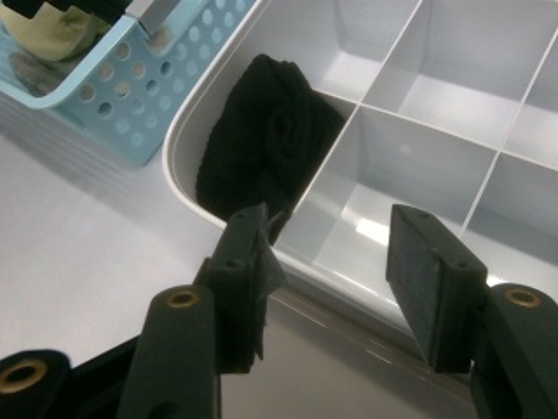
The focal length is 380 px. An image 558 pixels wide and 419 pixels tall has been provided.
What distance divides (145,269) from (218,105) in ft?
0.369

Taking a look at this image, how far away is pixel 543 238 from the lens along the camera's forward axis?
174 millimetres

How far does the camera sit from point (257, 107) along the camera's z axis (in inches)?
6.58

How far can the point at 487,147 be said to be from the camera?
144 millimetres

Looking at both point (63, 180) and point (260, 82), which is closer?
point (260, 82)

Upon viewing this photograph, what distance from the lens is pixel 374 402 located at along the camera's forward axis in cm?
16.8

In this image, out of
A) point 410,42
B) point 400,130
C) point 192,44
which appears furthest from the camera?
point 192,44

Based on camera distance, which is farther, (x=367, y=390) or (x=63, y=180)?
(x=63, y=180)

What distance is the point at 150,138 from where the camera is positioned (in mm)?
252

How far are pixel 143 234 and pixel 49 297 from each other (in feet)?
0.236

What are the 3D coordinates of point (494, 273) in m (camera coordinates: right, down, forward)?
(0.103, 0.030, 0.176)

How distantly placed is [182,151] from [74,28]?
0.210m

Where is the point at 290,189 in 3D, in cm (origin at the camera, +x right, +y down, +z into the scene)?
(0.5, -0.8, 16.0)

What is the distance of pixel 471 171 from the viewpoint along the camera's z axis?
16.3cm

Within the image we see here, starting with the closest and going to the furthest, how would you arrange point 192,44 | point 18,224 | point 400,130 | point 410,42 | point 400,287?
point 400,287
point 400,130
point 410,42
point 192,44
point 18,224

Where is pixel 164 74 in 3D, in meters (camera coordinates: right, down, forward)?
(-0.071, -0.084, 0.239)

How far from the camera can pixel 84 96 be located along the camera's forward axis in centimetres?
20.1

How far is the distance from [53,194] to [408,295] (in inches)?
10.67

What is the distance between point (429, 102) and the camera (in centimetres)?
21.9

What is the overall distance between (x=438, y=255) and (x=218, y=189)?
0.111 m

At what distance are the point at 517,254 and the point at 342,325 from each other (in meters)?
0.090

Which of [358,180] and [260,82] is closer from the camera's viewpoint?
[260,82]

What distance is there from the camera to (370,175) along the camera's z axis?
0.209 meters
